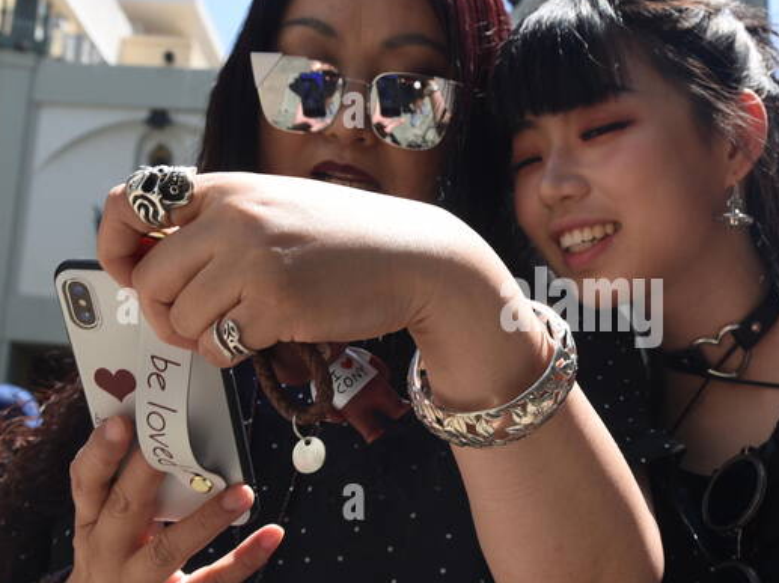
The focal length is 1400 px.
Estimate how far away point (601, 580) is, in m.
0.676
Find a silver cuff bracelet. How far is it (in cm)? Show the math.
Position in the image: (505, 413)
Endpoints: (427, 427), (579, 365)
Size in pixels = √((579 − 427)² + (427 − 365)²) = 164 px
Real size ≈ 7.1 cm
Depth = focal length × real size ÷ size in pixels = 1400 × 7.1 ÷ 164 = 60.6 cm
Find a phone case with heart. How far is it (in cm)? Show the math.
Position in the image: (155, 392)
Endpoints: (59, 264), (249, 518)
Size in pixels = √((249 − 59)² + (518 − 264)²) = 317 px
Real size ≈ 14.7 cm
Depth = focal length × real size ÷ size in pixels = 1400 × 14.7 ÷ 317 = 64.9 cm
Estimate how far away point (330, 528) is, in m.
0.797
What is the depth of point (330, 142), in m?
0.812
